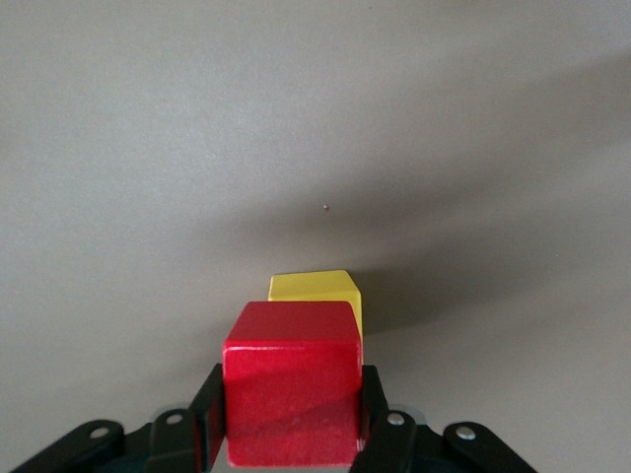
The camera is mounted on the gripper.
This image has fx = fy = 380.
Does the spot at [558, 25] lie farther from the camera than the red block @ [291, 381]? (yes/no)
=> Yes
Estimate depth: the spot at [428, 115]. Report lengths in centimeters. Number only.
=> 23.8
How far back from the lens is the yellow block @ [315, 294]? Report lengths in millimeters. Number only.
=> 201
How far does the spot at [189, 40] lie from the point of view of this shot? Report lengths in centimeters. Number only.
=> 21.9
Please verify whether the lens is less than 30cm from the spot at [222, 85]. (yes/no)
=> Yes
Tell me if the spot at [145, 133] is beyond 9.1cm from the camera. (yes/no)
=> Yes
